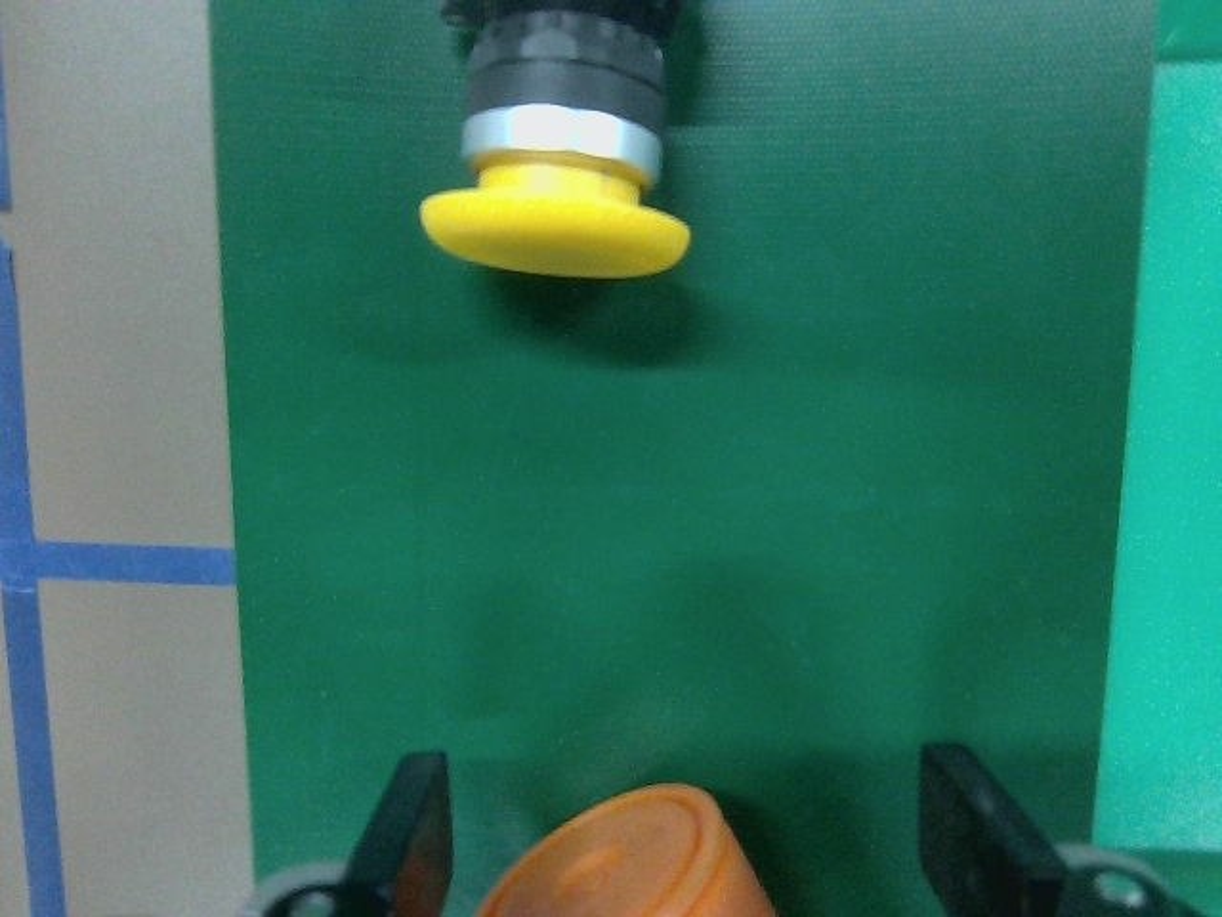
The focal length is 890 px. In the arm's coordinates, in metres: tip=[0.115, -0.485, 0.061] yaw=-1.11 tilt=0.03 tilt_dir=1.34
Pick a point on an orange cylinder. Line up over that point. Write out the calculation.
Orange cylinder: at (655, 851)
Spot straight below the gripper: (680, 778)
Offset right in the image ≈ -0.005 m
Offset up in the image ≈ 0.001 m
Image right, in the arm's axes = (cos(yaw), sin(yaw)) = (cos(-1.11), sin(-1.11)) = (0.445, -0.896)
Image up, in the arm's axes = (-sin(yaw), cos(yaw)) = (0.896, 0.445)
Move = offset right × image right + offset up × image up = -0.005 × (0.445, -0.896) + 0.001 × (0.896, 0.445) = (-0.001, 0.005) m
New position = tip + move = (0.115, -0.485) + (-0.001, 0.005) = (0.114, -0.480) m
Length of the move = √((-0.001)² + 0.005²) = 0.005 m
Lined up before moving (within 0.02 m)? 0.005 < 0.02, so yes
